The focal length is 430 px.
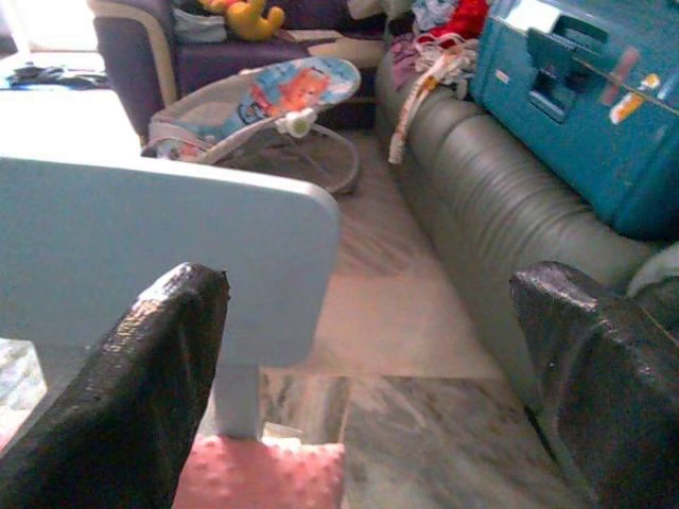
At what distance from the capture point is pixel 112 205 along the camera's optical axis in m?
0.330

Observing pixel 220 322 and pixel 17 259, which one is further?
pixel 17 259

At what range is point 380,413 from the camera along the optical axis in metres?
0.864

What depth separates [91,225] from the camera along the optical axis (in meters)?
0.340

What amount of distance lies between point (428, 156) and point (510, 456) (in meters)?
0.660

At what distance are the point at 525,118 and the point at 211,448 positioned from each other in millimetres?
754

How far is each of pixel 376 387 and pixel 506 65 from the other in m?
0.700

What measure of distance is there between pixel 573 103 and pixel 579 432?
0.746m

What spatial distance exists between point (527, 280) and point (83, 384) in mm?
84

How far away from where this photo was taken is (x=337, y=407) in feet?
2.844

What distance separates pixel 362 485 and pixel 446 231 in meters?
0.559

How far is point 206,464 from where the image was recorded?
0.420 metres

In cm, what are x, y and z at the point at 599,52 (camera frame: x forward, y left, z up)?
(63.5, -38.3, 28.6)

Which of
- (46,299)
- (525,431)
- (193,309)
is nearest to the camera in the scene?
(193,309)

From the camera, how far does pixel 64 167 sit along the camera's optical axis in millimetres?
319

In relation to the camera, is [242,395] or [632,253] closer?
[242,395]

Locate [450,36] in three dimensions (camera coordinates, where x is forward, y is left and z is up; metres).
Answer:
(1.111, -0.287, 0.543)

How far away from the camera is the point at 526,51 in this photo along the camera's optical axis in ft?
2.608

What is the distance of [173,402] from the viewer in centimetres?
7.1

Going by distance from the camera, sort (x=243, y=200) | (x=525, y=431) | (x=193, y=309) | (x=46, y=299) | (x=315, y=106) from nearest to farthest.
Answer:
(x=193, y=309), (x=243, y=200), (x=46, y=299), (x=525, y=431), (x=315, y=106)

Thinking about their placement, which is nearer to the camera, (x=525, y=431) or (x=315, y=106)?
(x=525, y=431)

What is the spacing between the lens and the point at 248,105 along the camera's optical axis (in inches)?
54.08

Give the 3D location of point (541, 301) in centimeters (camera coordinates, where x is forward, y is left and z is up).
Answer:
(8.8, -4.1, -1.1)
